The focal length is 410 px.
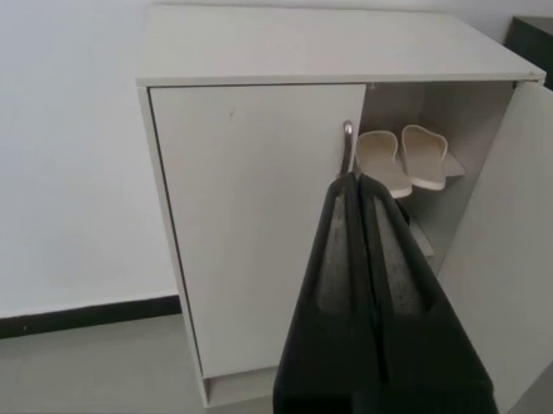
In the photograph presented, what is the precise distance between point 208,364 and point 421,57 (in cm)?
60.5

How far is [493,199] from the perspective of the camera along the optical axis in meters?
0.596

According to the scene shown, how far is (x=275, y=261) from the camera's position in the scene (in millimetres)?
599

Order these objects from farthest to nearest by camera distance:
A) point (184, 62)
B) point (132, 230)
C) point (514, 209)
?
1. point (132, 230)
2. point (514, 209)
3. point (184, 62)

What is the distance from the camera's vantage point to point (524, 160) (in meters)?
0.526

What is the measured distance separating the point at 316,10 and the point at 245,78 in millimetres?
278

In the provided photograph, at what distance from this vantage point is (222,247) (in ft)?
1.816

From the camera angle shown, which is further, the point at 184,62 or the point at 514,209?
the point at 514,209

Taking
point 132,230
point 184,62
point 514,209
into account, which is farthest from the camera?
point 132,230

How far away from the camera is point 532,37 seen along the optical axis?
2.097ft

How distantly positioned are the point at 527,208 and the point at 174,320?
79.8 centimetres

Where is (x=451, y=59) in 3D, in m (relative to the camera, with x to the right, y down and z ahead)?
(0.214, -0.181, 0.481)

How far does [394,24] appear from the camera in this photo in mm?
580

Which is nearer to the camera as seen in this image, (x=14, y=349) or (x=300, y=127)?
(x=300, y=127)

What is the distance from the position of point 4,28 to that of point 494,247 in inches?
30.31

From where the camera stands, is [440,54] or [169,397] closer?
[440,54]

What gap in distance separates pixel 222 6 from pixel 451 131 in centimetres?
41.6

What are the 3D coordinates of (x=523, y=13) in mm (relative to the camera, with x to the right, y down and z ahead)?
(437, -345, 678)

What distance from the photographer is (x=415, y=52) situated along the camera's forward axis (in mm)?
494

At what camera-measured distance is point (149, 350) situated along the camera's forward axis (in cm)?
95.7

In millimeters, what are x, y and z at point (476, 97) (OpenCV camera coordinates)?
(305, -167, 594)

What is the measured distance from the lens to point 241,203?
1.680 ft

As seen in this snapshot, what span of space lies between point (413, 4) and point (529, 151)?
309 mm
